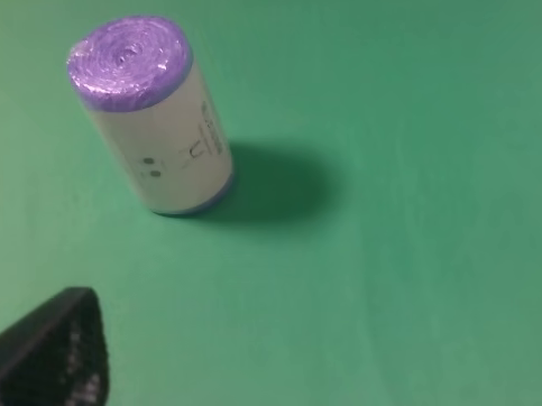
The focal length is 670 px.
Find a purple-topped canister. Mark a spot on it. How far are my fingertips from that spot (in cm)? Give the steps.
Where the fingertips would meet: at (363, 314), depth ~ 12.0 cm
Purple-topped canister: at (152, 114), depth ~ 35.5 cm
Forward = object depth - fingertip depth = 35.5 - 12.0 = 23.5 cm
Right of the fingertips ~ -10.2 cm
Down from the fingertips ~ -4.4 cm
Straight-line distance = sqrt(forward**2 + right**2 + down**2) = sqrt(23.5**2 + (-10.2)**2 + (-4.4)**2) = 26.0 cm
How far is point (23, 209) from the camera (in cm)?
44.4
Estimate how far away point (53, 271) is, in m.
0.411
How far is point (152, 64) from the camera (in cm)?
35.3
